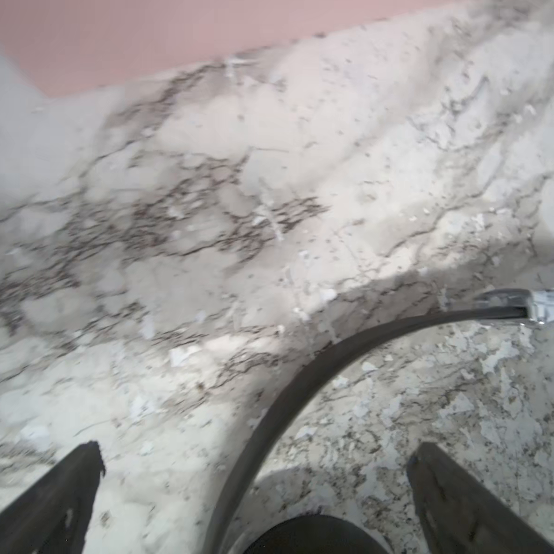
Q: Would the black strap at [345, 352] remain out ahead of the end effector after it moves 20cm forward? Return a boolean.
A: false
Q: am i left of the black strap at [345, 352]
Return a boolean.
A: true
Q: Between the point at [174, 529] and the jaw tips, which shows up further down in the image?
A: the point at [174, 529]
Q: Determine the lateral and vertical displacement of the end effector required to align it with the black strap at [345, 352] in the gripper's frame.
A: 5.8cm right and 3.4cm down
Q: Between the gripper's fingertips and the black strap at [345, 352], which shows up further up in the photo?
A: the black strap at [345, 352]
